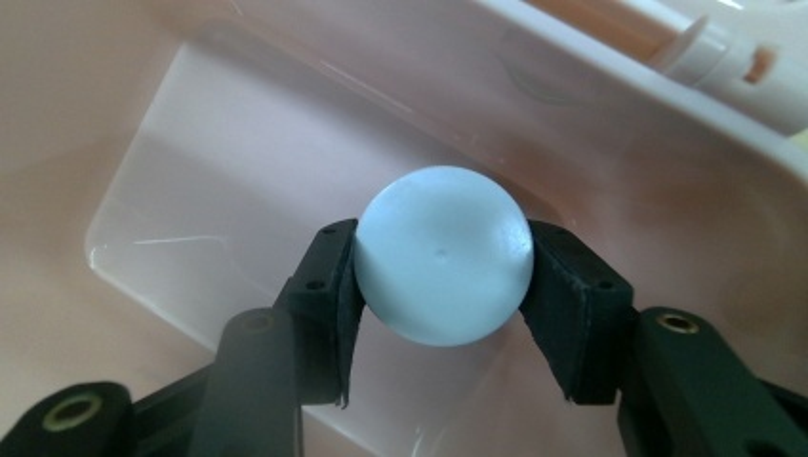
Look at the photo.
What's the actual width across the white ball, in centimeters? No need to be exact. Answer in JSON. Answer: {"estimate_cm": 4}
